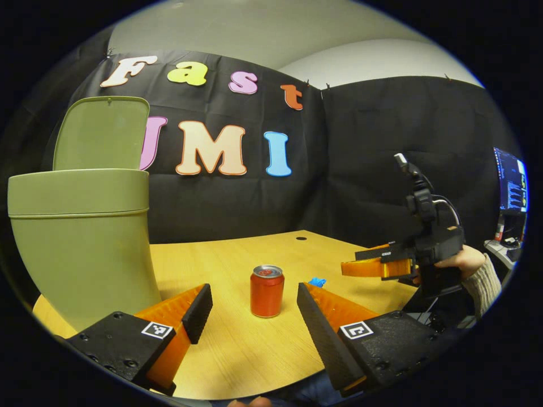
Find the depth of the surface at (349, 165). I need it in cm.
about 89.6 cm
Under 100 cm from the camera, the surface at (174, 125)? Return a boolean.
true
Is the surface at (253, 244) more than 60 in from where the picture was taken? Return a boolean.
false
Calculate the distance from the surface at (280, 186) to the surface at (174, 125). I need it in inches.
about 24.6 in
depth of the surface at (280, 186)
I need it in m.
about 0.928 m
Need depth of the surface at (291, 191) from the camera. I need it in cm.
about 96.3 cm
